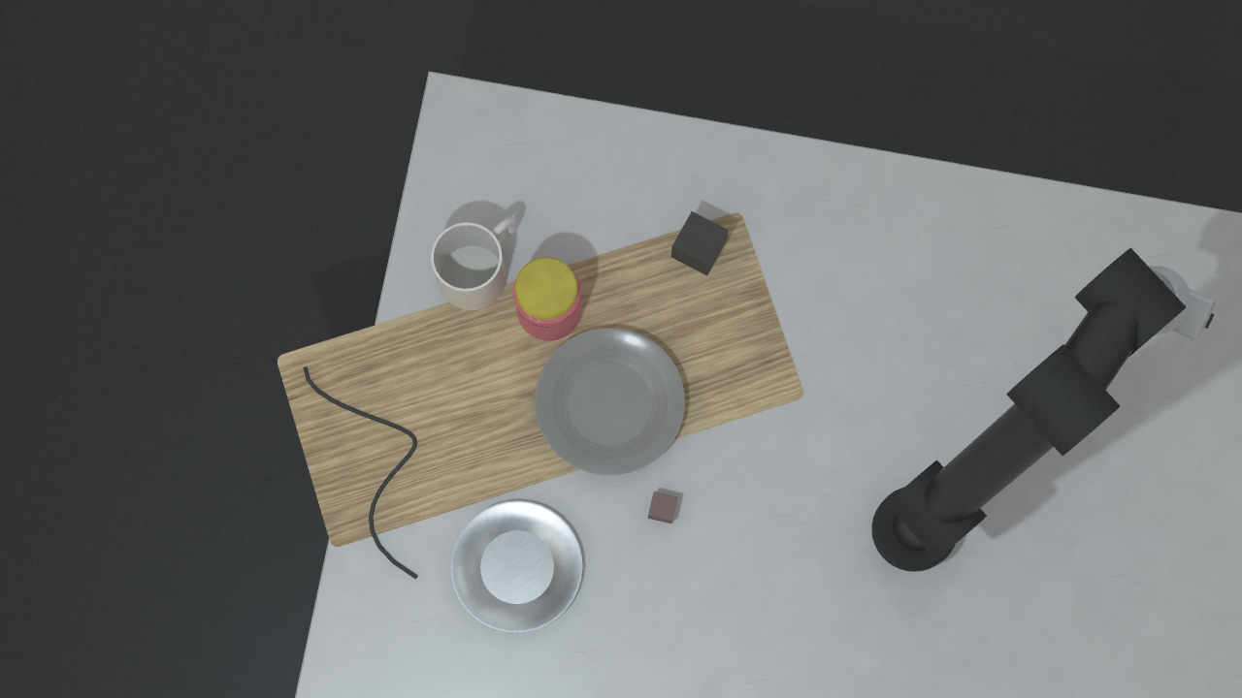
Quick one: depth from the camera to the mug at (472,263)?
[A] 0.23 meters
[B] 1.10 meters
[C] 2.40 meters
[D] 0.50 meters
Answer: C
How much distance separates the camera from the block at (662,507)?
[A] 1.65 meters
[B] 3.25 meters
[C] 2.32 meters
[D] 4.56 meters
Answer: C
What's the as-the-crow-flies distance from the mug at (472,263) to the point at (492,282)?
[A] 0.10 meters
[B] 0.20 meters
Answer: A
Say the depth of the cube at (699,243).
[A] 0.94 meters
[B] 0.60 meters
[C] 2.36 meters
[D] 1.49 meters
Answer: C
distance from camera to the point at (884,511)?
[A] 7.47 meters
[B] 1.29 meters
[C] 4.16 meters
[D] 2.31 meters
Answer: D
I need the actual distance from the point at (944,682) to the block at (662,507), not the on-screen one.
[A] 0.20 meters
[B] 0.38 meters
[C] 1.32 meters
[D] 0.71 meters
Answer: B
